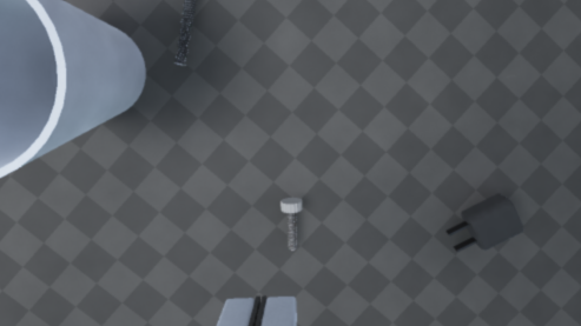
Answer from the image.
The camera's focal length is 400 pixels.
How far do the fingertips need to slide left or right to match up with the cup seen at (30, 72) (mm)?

148 left

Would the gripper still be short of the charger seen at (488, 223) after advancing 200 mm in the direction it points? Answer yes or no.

No.

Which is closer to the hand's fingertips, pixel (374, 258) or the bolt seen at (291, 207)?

bolt seen at (291, 207)

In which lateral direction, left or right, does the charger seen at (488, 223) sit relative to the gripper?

right

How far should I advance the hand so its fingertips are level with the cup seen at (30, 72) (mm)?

96

